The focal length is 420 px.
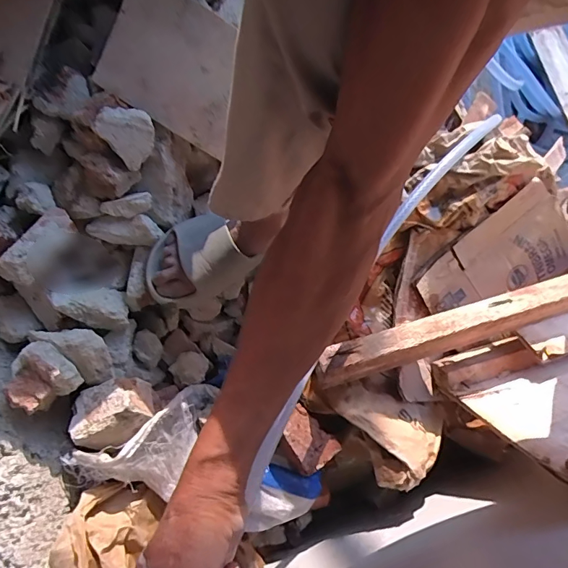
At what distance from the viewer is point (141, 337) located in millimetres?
639

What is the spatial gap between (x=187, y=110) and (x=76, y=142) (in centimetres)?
15.8

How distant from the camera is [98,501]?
53.9 centimetres

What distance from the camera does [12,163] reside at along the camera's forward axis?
22.66 inches

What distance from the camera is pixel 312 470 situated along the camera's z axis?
60.5cm

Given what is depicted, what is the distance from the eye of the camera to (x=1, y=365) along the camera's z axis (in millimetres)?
587

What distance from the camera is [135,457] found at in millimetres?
553

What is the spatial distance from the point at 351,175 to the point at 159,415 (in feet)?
1.482

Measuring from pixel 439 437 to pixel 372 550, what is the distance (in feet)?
0.679

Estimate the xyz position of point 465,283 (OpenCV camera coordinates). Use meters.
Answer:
(0.312, -0.001, 0.725)

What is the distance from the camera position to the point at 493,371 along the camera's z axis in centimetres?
70.2

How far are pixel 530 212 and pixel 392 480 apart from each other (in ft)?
1.635

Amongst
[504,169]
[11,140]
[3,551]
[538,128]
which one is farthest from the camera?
[538,128]

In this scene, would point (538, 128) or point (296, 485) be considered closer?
point (296, 485)

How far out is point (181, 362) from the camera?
2.151 feet

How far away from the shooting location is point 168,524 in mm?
268

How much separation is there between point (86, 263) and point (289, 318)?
0.431 m

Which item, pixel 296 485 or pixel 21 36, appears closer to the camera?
pixel 296 485

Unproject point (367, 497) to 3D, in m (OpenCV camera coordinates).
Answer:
(0.149, 0.380, 0.750)

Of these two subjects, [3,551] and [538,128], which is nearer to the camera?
[3,551]

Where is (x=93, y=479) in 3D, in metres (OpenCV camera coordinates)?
(-0.252, 0.259, 0.558)

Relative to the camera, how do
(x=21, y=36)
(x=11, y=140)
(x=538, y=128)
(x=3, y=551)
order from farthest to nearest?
(x=538, y=128) > (x=21, y=36) > (x=11, y=140) > (x=3, y=551)

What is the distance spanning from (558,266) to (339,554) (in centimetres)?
61.4
